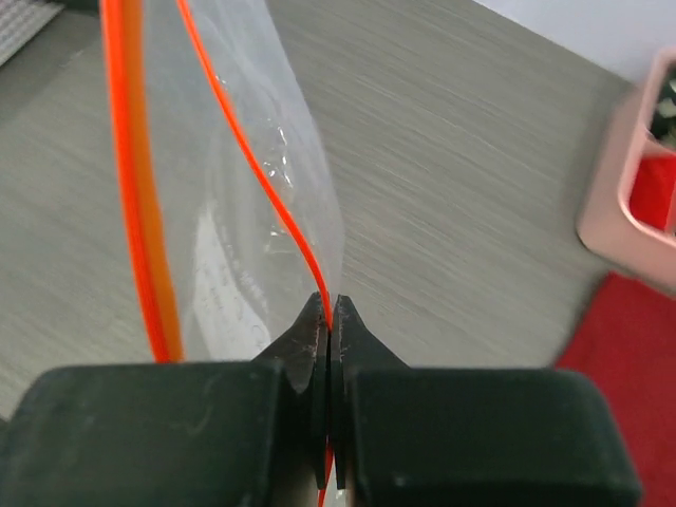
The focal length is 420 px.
**Question:** Estimate, in the real 3D scene, the distance from point (x=568, y=263) to point (x=579, y=163). Report lengths in millimetres.
**Answer:** 132 mm

**Question:** What's the as-the-crow-flies distance from point (x=211, y=260) to point (x=608, y=31) (millimetres)?
**Answer:** 544 mm

**Question:** Find the depth of point (x=107, y=210). Report lengths in millimetres.
**Answer:** 421 mm

**Question:** From this vantage point, how far off is point (x=568, y=263) (millimetres)?
**Answer:** 450 mm

**Question:** whether point (x=211, y=260) is farther from the viewer than point (x=579, y=163)
(yes/no)
**Answer:** no

**Question:** What's the distance from my viewpoint to point (x=475, y=89) (millimetres)?
**Answer:** 511 mm

